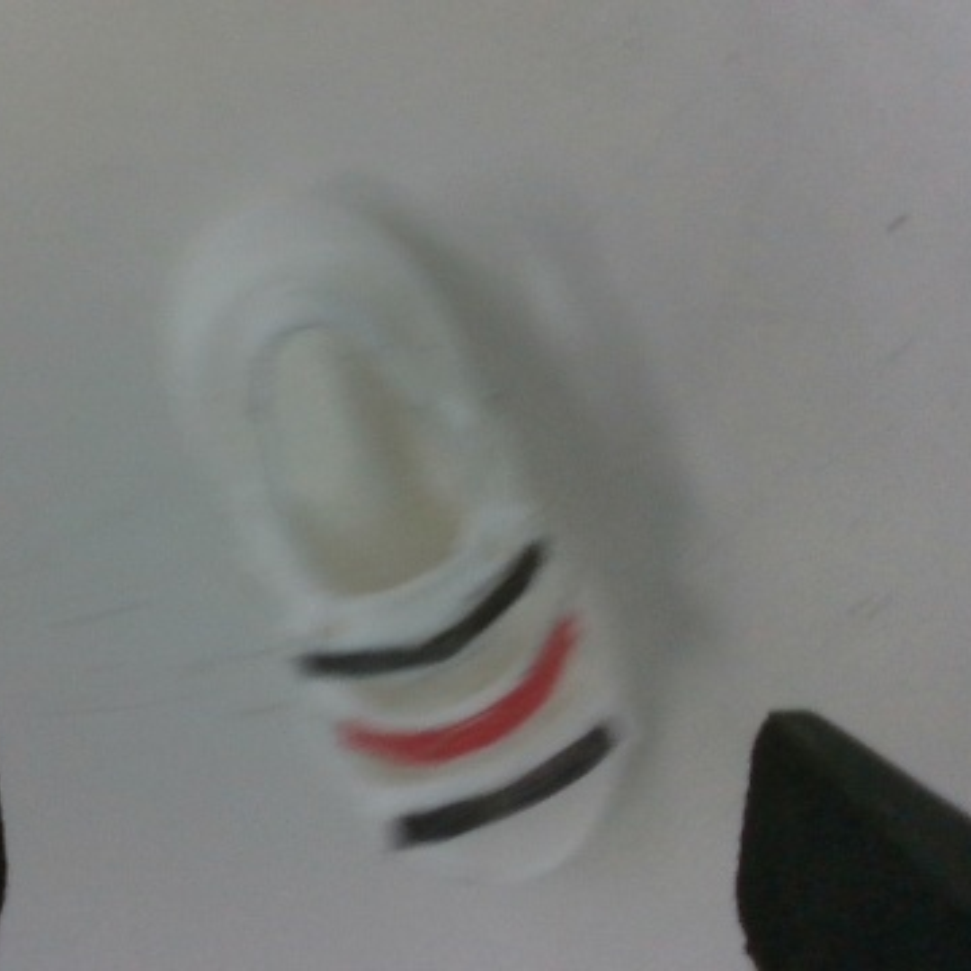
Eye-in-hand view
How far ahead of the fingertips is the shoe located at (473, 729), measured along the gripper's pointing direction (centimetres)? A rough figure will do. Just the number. 8
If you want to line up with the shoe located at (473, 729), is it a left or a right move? right
